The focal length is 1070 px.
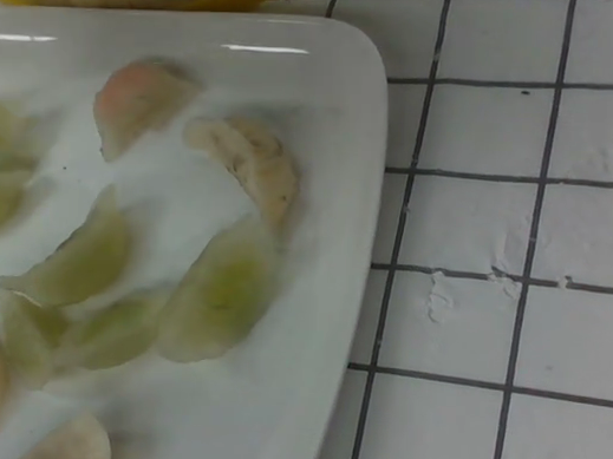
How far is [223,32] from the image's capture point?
0.44 meters

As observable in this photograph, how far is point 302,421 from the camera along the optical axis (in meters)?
0.36

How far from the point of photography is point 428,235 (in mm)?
402

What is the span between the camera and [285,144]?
16.78 inches

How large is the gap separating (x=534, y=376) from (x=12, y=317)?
193mm

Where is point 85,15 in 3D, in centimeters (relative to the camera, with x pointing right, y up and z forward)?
(-9.5, 9.2, 46.3)

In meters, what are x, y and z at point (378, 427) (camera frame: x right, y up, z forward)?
(0.025, -0.070, 0.375)

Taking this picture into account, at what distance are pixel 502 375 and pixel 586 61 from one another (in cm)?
12.6

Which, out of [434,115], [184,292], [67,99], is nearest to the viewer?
[184,292]

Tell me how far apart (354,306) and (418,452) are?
0.180 ft

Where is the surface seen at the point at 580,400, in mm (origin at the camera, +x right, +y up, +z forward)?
(91, -57, 363)

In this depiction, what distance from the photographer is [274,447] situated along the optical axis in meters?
0.37

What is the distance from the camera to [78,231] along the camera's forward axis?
0.41 meters

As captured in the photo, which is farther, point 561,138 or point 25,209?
point 25,209

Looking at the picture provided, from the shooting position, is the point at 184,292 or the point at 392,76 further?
the point at 392,76

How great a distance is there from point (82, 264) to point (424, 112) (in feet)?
0.48

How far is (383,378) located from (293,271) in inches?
2.08

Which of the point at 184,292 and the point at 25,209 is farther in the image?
the point at 25,209

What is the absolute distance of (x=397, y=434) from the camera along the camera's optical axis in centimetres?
37.3

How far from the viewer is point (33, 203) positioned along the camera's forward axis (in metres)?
0.45

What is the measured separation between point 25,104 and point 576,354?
0.841ft

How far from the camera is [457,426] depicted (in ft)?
1.21

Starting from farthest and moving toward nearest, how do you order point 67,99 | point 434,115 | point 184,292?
point 67,99 > point 434,115 > point 184,292
